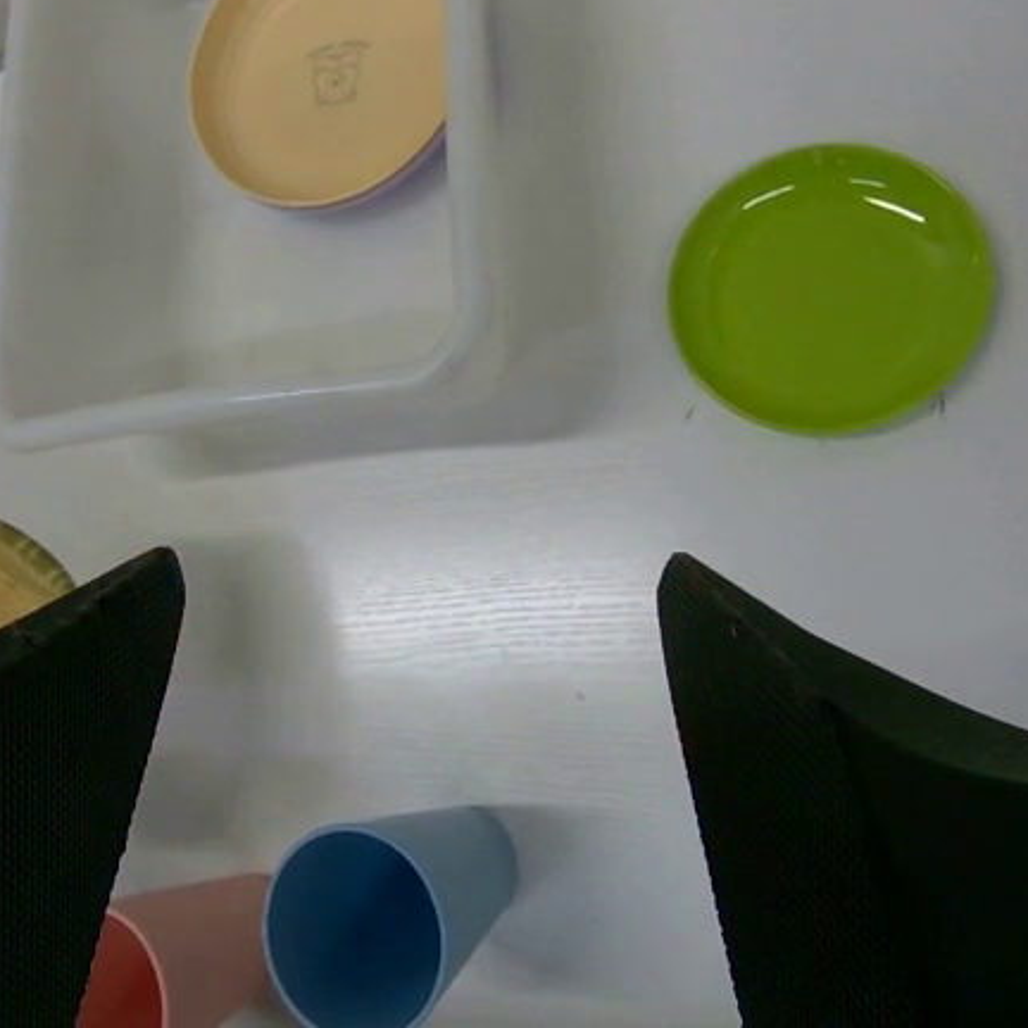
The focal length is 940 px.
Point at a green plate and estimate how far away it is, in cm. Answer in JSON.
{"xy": [831, 277], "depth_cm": 47.4}
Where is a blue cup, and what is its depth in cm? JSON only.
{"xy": [381, 907], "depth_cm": 45.9}
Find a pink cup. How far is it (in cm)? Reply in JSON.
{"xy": [177, 962], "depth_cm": 42.8}
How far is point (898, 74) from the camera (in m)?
0.485
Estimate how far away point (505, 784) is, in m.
0.499
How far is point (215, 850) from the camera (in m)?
0.559
